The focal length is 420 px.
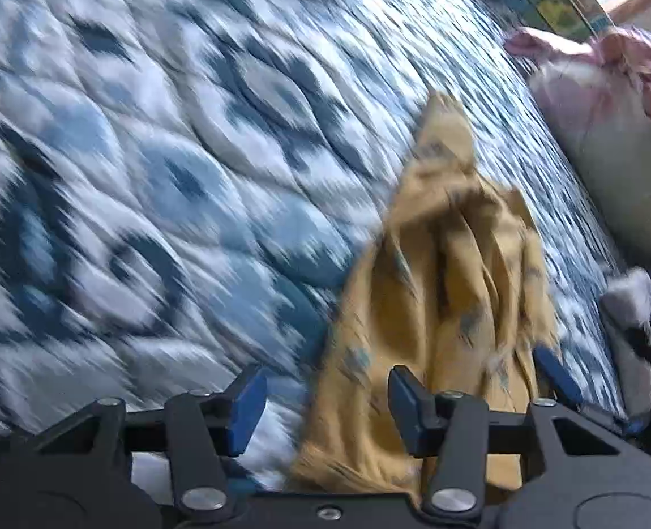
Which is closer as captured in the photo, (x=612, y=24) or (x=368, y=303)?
(x=368, y=303)

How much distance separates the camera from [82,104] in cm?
14.9

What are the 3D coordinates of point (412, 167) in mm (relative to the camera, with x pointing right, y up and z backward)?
(61, 68, -288)

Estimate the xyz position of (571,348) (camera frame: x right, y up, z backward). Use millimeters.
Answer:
(256, -86, -381)

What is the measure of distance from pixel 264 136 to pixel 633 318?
0.56 m

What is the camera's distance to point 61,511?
0.05 meters

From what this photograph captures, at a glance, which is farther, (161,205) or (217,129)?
(217,129)

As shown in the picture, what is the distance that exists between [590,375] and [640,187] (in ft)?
2.06

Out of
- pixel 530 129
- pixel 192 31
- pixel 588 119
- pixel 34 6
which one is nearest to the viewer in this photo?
pixel 34 6

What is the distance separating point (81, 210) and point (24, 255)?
0.03 meters

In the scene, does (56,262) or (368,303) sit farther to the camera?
(368,303)

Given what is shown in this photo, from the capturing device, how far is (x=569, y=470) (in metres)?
0.06

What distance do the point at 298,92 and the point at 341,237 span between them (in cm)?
10.1

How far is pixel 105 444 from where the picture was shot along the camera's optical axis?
0.236 ft

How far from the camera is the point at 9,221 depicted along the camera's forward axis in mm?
115

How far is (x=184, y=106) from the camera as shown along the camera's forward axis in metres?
0.18

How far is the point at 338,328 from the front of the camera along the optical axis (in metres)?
0.19

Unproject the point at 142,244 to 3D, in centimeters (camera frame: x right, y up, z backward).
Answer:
(-6.8, 0.8, -14.7)

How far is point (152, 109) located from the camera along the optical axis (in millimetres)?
172

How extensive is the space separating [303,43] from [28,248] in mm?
240

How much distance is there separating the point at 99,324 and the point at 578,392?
32.5 centimetres

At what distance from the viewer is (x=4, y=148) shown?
120 millimetres

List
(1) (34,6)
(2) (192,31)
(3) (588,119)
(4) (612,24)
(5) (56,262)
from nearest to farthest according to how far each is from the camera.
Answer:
(5) (56,262), (1) (34,6), (2) (192,31), (3) (588,119), (4) (612,24)
